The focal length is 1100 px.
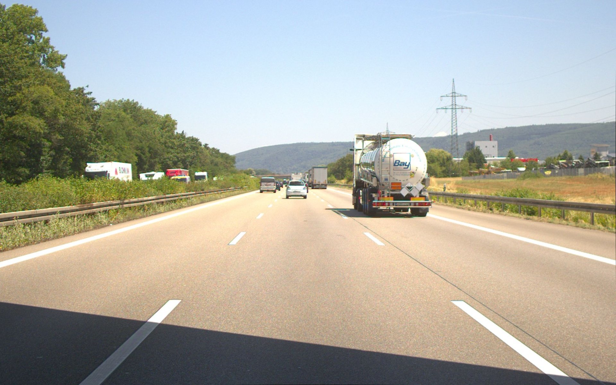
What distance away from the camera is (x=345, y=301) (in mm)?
13422

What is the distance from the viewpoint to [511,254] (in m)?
22.2

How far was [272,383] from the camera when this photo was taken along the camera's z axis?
8.22 meters

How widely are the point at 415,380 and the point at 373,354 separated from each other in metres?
1.31

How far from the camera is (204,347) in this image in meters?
9.77

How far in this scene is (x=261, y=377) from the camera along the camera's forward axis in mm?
8381

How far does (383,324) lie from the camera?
11.7 m

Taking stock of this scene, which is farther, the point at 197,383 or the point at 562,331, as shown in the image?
the point at 562,331

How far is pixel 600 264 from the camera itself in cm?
1991

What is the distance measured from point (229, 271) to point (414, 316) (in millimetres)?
6454

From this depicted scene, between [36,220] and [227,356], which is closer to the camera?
[227,356]

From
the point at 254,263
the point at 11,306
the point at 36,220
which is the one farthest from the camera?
the point at 36,220

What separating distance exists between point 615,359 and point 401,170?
112 ft

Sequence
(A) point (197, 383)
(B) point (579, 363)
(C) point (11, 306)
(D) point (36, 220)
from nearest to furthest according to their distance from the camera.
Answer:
(A) point (197, 383), (B) point (579, 363), (C) point (11, 306), (D) point (36, 220)

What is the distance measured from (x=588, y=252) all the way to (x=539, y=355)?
14410 mm

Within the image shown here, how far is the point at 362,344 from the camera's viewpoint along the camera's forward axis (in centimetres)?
1008

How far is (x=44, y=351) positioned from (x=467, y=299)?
619 cm

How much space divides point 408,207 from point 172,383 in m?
35.7

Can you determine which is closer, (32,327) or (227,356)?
(227,356)

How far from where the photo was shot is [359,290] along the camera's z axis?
1500 centimetres

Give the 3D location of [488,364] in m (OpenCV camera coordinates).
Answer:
(1.51, 1.45, 9.08)

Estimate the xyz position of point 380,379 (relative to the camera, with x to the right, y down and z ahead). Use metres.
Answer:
(0.56, 1.44, 8.34)

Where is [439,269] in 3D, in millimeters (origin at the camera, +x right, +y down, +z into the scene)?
(2253, 1355, 18535)
